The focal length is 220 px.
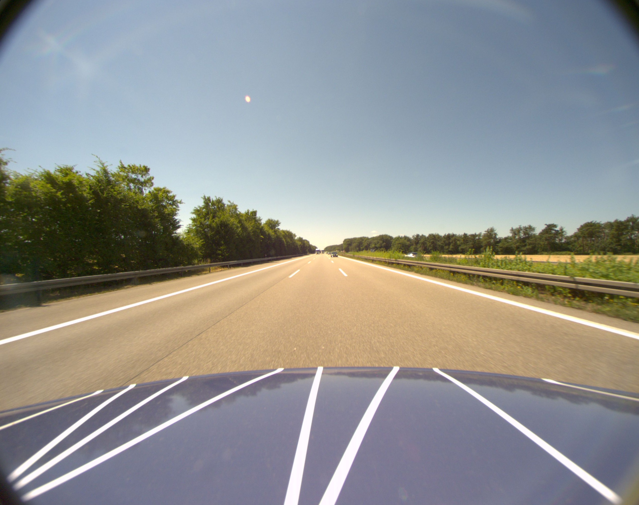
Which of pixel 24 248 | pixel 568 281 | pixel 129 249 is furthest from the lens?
pixel 129 249

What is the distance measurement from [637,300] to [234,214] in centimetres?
3597

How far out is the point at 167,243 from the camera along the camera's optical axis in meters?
17.6

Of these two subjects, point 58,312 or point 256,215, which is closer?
point 58,312

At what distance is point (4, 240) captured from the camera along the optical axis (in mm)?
8526

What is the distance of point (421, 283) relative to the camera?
10706 mm

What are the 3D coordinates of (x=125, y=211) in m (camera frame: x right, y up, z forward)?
(-12.12, 2.67, 13.94)

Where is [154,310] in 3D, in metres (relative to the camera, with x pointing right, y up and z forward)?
(-5.17, -1.70, 6.97)

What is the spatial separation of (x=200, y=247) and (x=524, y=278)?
2443cm

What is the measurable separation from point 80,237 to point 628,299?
64.9ft

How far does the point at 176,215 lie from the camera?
1834 cm

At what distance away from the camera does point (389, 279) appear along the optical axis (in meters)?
12.3

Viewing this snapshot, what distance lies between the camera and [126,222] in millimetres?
14125

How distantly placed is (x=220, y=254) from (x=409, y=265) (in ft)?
66.5

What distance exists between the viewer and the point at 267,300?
7887mm

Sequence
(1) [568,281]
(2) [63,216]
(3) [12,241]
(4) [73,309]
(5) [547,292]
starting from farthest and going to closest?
(2) [63,216] → (3) [12,241] → (4) [73,309] → (5) [547,292] → (1) [568,281]

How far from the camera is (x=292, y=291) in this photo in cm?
951

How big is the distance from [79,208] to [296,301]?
12.4m

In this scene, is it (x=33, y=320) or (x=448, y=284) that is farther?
(x=448, y=284)

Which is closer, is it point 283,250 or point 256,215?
point 256,215

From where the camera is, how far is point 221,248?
2572cm

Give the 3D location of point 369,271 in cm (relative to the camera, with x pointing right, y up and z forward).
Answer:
(377, -126, 1719)

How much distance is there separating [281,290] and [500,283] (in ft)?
29.4
